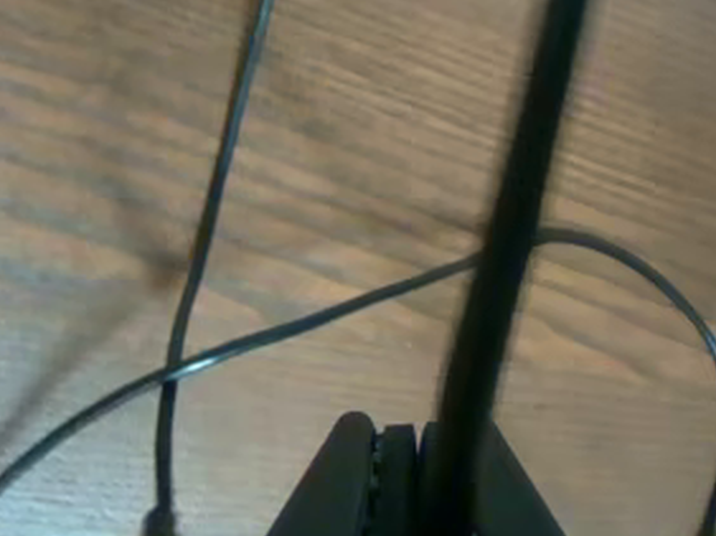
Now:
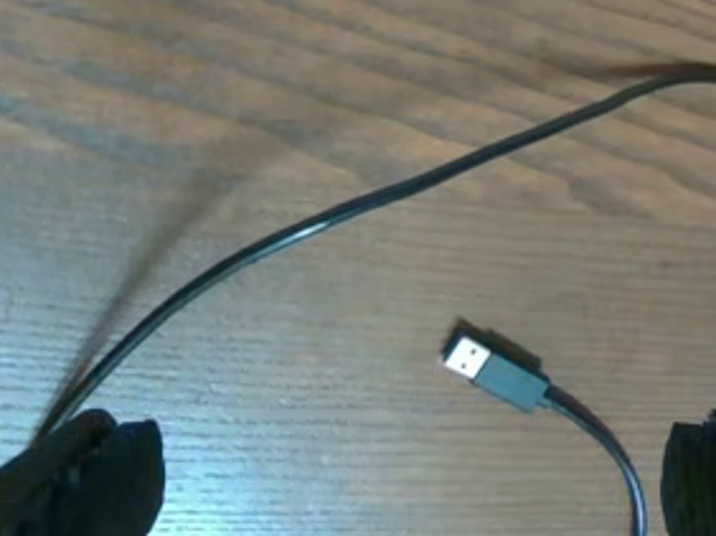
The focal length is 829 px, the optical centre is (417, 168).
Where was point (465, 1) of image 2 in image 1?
[369, 161]
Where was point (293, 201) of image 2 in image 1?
[198, 335]
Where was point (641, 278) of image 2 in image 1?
[518, 418]
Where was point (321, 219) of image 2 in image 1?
[218, 353]
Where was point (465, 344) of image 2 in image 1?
hidden
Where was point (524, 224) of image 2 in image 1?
[412, 365]
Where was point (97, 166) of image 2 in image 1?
[17, 296]
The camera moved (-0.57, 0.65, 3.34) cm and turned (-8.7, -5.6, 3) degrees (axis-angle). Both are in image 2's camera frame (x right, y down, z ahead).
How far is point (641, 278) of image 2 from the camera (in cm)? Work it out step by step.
Match in image 1: (518, 418)
Lens distortion: small
With the camera's turn undone = (518, 418) rotated by (8.7, 5.6, -3) degrees = (606, 281)
Disparity in x = 606 - 641 = -35 px
Pixels from centre = 606 - 417 = 189 px
Depth = (focal length × move right - pixels from centre × move ahead) / disparity = (829 × (-0.57) - 189 × 3.34) / (-35) = (-472.53 - 631.26) / (-35) = -1103.79 / (-35) = 31.5 cm
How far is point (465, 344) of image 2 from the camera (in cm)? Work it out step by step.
Match in image 1: hidden, so can't triangulate
Depth ≈ 28.8 cm
